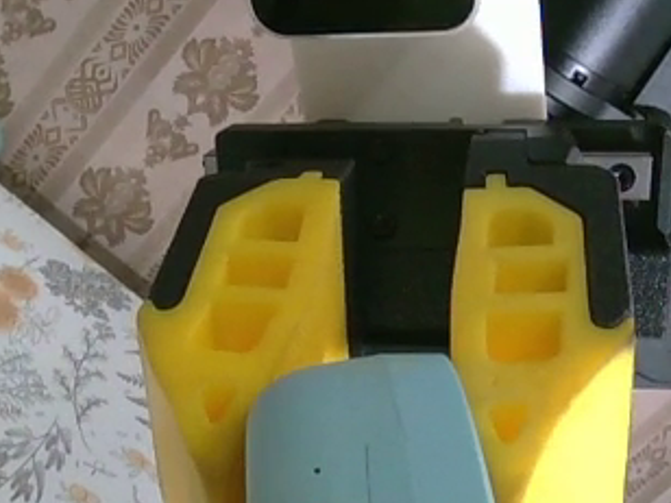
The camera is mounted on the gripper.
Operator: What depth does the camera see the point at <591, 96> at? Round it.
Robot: 22 centimeters
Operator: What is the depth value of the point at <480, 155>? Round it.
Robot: 15 centimeters
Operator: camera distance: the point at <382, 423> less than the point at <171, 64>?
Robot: Yes
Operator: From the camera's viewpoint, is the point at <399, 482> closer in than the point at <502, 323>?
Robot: Yes
